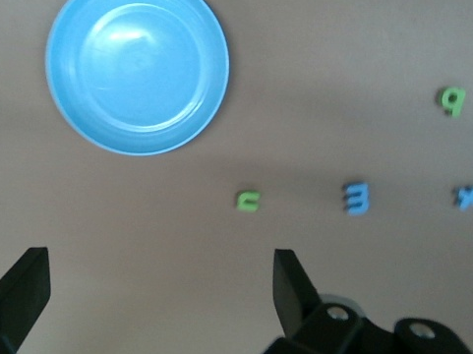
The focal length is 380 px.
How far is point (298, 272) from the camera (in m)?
0.129
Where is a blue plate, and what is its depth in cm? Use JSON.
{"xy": [137, 63], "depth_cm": 43.2}
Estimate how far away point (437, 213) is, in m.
0.468
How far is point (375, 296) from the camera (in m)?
0.494
